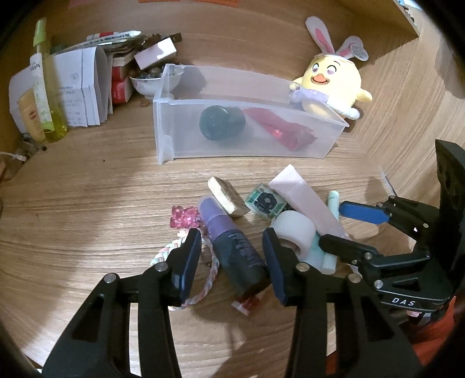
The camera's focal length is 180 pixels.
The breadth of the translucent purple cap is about 19 mm.
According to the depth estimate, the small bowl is 248 mm from the camera.
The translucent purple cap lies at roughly 136 mm from the camera.
